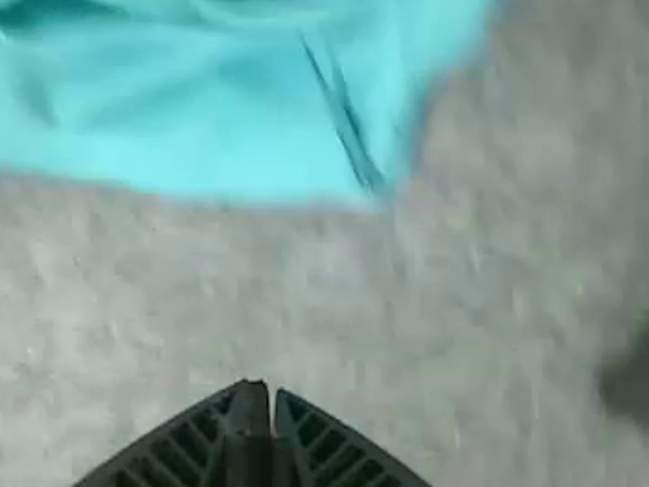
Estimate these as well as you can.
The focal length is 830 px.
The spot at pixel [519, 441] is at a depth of 253 mm.
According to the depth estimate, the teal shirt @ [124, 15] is 197 mm from the camera.
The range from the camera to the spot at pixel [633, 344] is 248 mm.
